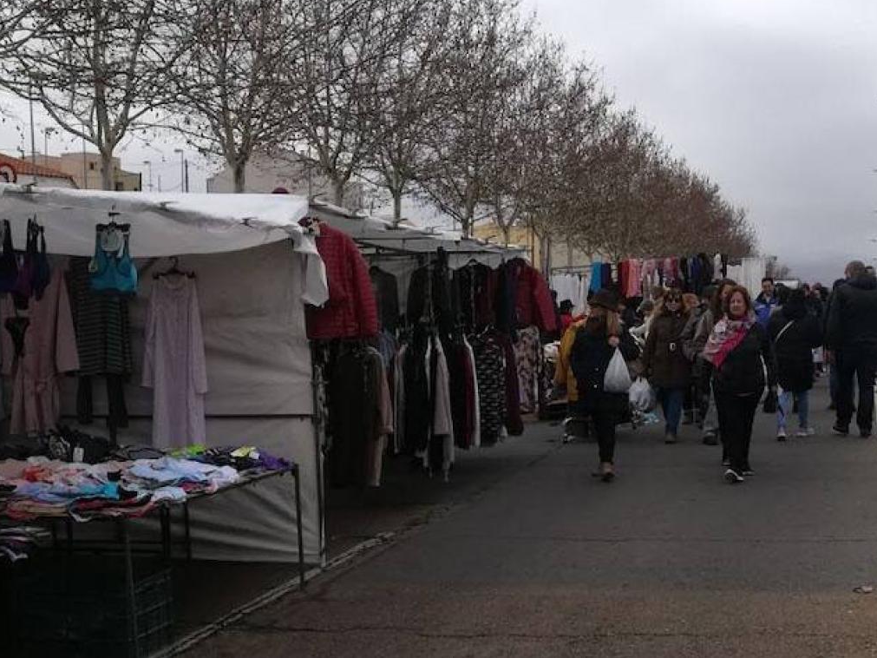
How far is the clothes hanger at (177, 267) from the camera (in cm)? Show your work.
Endpoints: (153, 274), (196, 275)
Actual size: about 29.0 cm
Size in the image = sqrt((196 - 153)^2 + (275 - 274)^2) = 43 px
Focal length: about 1090 px
Depth = focal length * actual size / size in the image = 1090 * 29.0 / 43 = 735.1 cm
